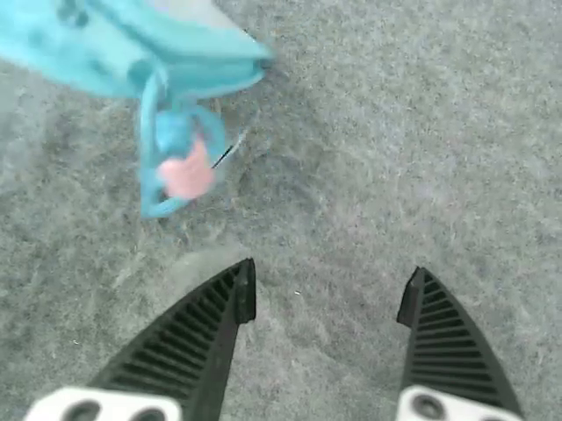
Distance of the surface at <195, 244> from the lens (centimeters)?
23.0 cm
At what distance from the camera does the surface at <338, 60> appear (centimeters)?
27.3 cm
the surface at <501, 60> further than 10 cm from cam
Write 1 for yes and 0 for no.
1
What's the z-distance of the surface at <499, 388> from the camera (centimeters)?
8.0 cm
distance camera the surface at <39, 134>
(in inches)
9.4 in
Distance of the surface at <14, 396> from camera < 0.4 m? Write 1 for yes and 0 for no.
1
